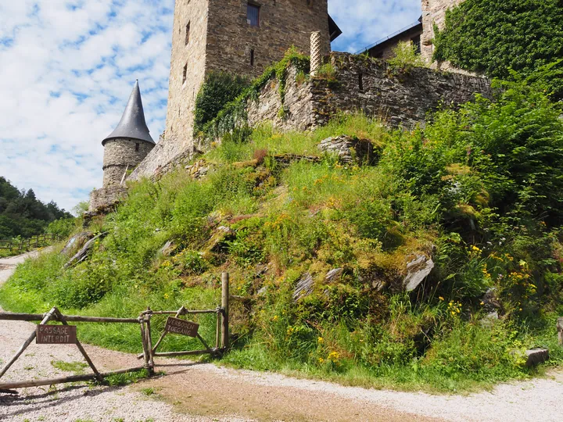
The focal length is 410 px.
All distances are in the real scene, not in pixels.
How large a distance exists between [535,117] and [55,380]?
369 inches

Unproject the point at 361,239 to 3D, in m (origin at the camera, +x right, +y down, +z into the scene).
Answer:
(1.21, 0.43, 6.15)

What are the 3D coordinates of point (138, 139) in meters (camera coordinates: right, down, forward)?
(-10.39, -5.18, 29.61)

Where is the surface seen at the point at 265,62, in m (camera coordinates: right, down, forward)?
(-0.75, -6.96, 19.09)

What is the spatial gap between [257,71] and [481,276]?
15.2 metres

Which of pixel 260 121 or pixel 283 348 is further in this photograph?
pixel 260 121

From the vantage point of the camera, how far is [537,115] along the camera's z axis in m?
8.40

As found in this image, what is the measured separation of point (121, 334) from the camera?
6367 millimetres

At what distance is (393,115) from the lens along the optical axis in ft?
39.1

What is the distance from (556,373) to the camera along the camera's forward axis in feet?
17.0

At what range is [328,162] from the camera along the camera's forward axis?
9.24m

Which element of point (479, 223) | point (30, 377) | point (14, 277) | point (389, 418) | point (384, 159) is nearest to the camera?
point (389, 418)

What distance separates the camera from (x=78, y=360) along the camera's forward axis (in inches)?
215

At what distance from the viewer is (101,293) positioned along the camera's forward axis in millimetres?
8242

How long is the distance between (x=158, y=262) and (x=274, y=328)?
335cm

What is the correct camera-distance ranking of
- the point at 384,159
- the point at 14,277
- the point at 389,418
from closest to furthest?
1. the point at 389,418
2. the point at 384,159
3. the point at 14,277

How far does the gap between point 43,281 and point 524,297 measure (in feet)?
34.6

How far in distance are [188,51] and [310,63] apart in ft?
33.5

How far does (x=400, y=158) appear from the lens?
7336 mm

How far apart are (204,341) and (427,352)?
2.90m

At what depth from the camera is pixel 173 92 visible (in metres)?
21.0

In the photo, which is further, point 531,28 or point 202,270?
point 531,28
